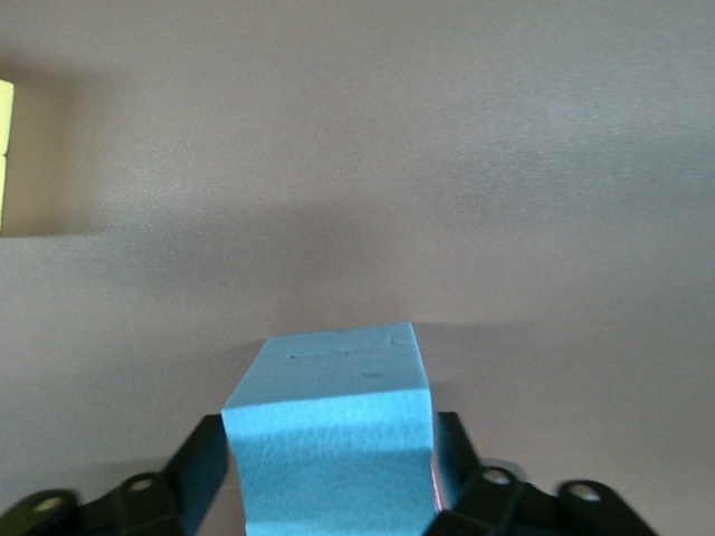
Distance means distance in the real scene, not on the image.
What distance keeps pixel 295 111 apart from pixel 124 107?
0.067 meters

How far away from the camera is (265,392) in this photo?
0.128 meters

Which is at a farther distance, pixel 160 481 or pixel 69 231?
pixel 69 231

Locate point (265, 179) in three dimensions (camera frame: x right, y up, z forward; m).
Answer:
(-0.037, 0.035, 0.169)

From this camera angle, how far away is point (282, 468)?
0.123 meters

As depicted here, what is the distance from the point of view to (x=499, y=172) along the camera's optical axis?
16.6cm

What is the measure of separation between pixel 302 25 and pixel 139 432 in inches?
7.15

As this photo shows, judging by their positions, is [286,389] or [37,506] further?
[286,389]

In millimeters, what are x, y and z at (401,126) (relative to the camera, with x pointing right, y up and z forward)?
(16, 54, 164)

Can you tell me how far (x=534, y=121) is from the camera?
16.3 cm

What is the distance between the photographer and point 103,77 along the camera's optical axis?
0.538 ft

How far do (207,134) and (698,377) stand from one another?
22.3 cm

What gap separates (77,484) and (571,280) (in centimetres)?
23.3

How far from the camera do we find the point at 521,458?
18.6cm

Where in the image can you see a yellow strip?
(5,123)

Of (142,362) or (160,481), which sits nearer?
(160,481)

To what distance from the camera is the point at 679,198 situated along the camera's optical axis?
166mm

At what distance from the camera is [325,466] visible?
12.3 centimetres
